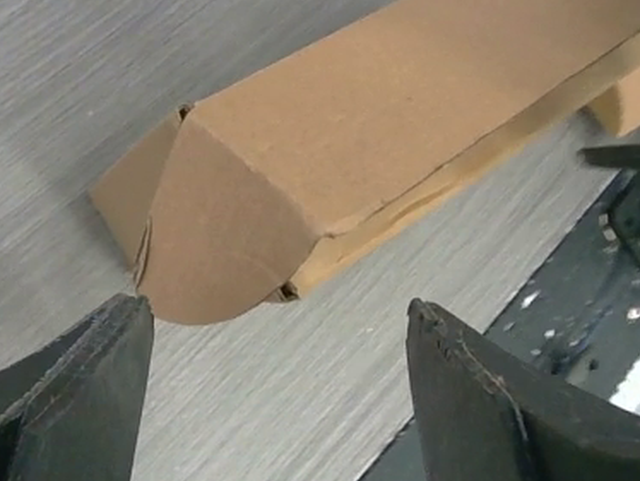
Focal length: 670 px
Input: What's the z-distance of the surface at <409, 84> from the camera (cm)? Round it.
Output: 17 cm
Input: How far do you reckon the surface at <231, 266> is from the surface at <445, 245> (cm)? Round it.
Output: 28 cm
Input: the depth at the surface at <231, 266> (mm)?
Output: 160 mm
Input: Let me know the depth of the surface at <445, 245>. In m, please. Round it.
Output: 0.43 m
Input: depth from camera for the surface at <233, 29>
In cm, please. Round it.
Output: 37 cm
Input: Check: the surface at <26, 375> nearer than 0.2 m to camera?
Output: Yes
